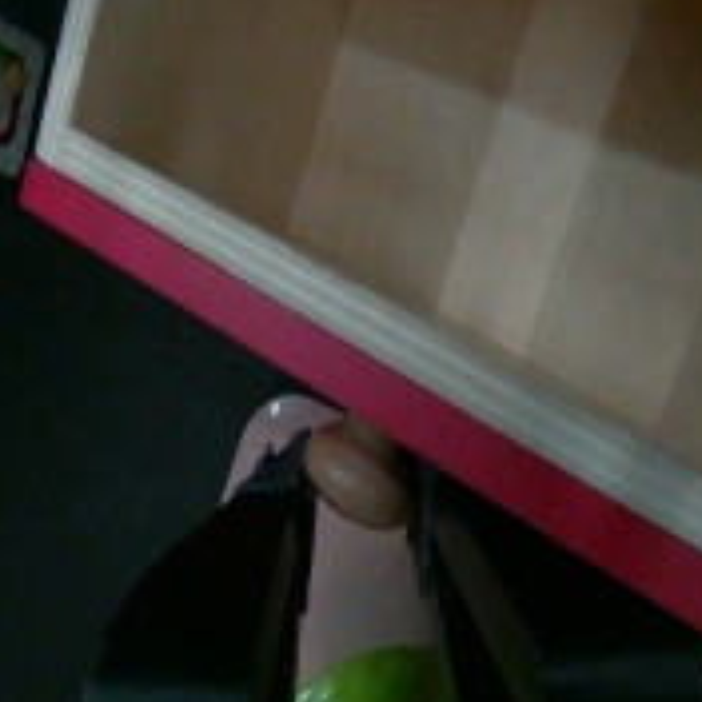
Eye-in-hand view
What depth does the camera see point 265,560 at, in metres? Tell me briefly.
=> From where the picture was taken, point 265,560 is about 0.094 m away.
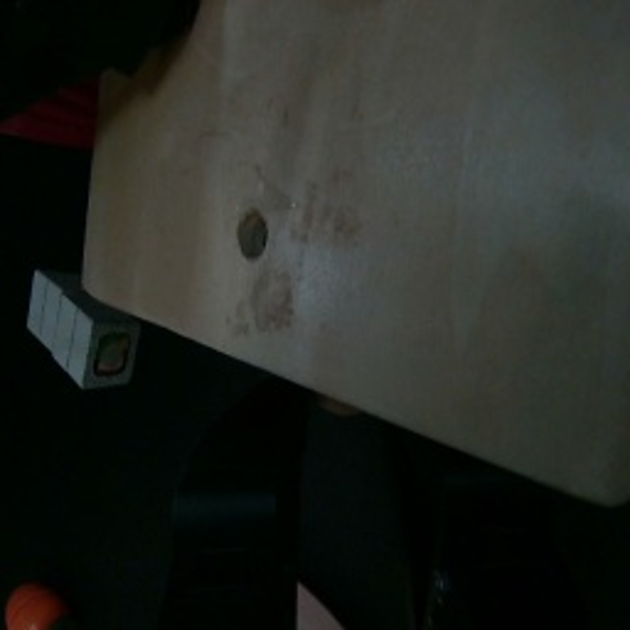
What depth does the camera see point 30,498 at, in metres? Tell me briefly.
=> From where the picture was taken, point 30,498 is about 0.360 m away.
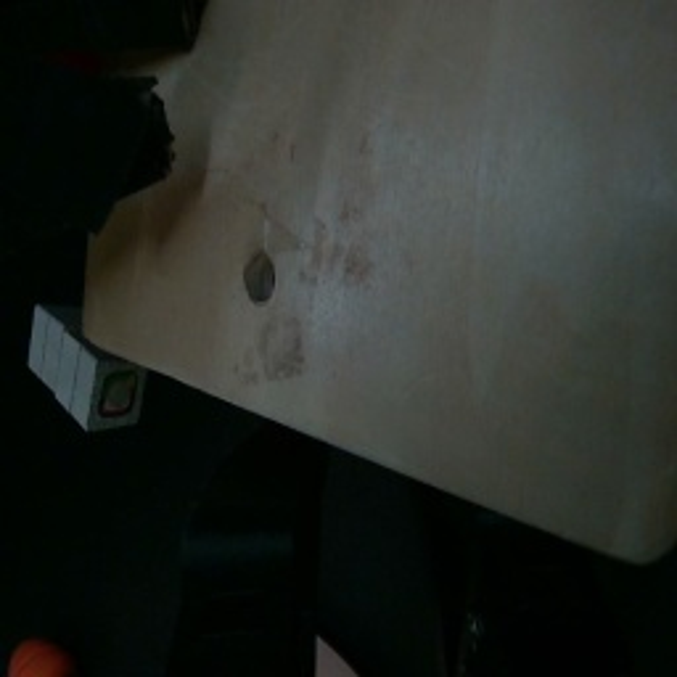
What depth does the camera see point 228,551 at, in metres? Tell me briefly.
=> From where the picture was taken, point 228,551 is about 0.071 m away.
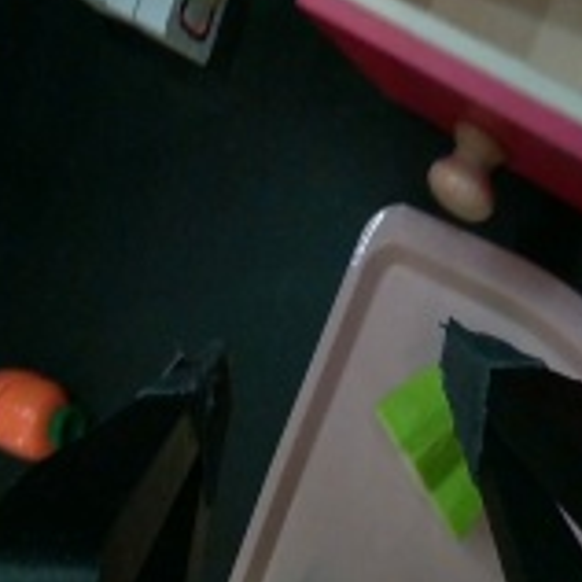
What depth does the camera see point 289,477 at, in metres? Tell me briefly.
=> From where the picture was taken, point 289,477 is about 0.268 m away.
